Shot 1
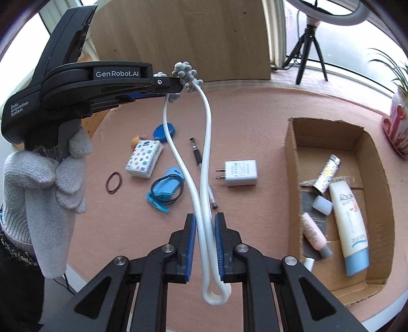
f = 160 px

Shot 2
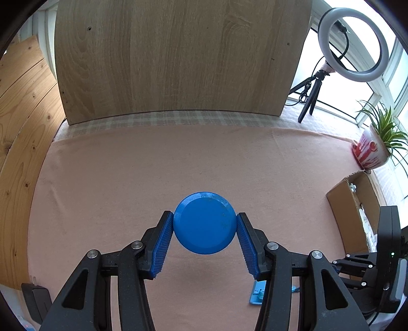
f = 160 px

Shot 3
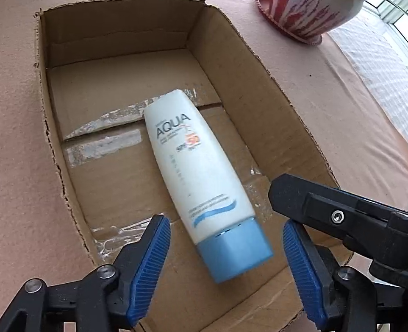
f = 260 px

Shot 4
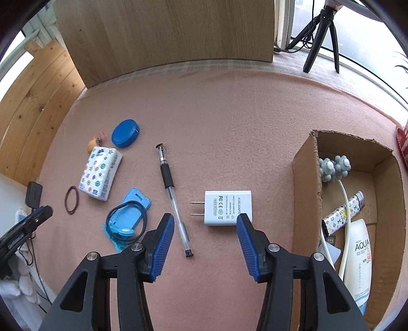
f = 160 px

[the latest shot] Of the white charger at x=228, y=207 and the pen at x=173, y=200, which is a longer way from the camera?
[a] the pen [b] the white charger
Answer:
a
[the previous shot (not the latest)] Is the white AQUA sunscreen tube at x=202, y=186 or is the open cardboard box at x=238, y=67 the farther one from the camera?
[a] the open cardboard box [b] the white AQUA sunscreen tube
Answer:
a
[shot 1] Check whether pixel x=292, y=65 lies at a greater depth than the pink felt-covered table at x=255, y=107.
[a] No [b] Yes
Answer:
b
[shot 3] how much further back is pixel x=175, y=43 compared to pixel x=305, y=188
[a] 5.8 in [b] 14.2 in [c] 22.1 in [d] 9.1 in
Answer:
a
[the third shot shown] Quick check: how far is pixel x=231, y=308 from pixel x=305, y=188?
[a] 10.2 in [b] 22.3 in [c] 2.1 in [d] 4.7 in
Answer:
d
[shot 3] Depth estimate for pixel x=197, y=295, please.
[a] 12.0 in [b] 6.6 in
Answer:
b
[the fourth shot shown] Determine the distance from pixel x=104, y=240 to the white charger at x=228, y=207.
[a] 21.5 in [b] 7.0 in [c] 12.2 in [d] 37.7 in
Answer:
b
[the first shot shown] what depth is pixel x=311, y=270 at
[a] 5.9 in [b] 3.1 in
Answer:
a
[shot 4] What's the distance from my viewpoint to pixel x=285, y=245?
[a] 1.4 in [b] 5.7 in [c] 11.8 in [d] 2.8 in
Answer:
b
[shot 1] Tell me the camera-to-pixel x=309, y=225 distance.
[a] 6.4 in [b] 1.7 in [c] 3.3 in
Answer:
a
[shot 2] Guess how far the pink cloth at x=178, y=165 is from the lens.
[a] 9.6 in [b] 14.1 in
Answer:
a
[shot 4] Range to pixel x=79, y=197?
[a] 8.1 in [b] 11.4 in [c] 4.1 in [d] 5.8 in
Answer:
a
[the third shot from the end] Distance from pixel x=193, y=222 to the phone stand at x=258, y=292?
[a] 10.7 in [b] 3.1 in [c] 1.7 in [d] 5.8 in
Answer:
d
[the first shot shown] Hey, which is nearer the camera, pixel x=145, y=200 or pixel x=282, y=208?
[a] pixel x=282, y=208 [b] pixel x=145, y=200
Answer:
a
